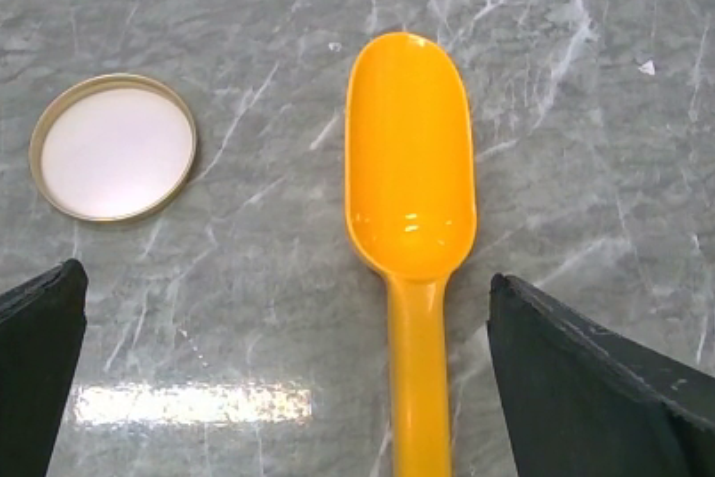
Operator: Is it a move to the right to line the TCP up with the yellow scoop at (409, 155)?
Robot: yes
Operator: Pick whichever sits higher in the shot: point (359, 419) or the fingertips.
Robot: the fingertips
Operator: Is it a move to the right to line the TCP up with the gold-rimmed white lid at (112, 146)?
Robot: no
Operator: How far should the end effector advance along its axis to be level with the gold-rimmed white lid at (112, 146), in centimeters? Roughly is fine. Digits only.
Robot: 17
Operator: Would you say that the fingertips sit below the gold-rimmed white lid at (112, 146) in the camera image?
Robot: yes
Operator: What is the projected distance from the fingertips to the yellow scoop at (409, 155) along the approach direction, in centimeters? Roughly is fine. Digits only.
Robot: 15
